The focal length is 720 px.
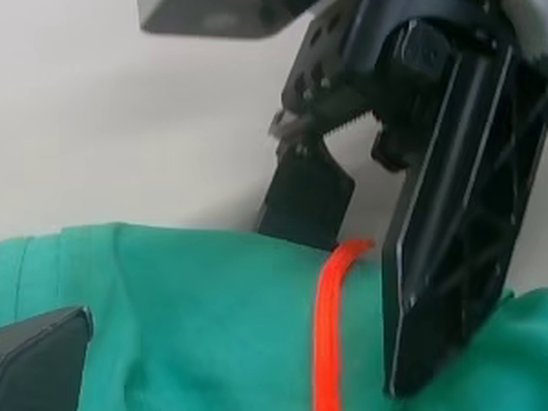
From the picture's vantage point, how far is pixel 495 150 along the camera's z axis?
0.168 metres

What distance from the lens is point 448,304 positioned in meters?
0.158

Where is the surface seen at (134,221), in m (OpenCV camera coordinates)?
(-0.050, 0.006, 0.257)

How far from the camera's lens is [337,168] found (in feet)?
0.777

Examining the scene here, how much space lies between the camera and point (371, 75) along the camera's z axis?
182 millimetres

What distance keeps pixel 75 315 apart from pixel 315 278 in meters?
0.123

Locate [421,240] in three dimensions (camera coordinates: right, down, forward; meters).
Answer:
(0.032, 0.008, 0.158)

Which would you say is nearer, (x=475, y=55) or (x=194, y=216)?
(x=475, y=55)

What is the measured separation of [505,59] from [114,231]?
12.5 cm

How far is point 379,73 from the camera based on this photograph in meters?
0.181

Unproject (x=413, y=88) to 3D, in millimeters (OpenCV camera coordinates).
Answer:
(34, -28, 181)

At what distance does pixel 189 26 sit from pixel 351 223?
0.095 metres

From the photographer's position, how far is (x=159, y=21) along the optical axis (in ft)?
0.620

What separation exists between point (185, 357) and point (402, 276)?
71mm

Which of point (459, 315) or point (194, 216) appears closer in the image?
point (459, 315)

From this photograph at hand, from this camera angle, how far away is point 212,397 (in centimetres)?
18.6

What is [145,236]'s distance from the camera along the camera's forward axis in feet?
0.736

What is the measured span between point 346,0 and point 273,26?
2.1cm

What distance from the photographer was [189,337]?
0.655ft

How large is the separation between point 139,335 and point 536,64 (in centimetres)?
12.7
